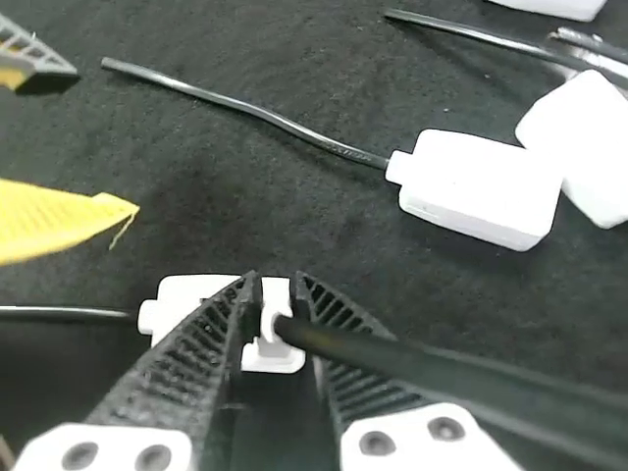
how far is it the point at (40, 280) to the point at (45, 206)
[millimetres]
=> I get 71mm.
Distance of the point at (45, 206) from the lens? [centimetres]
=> Roughly 12.0cm.
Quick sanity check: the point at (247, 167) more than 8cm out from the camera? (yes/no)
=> yes
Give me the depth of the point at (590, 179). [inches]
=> The camera is 6.1in from the point at (590, 179).
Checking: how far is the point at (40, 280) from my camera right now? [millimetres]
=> Roughly 176mm.
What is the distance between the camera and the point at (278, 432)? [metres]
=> I'd estimate 0.149m.
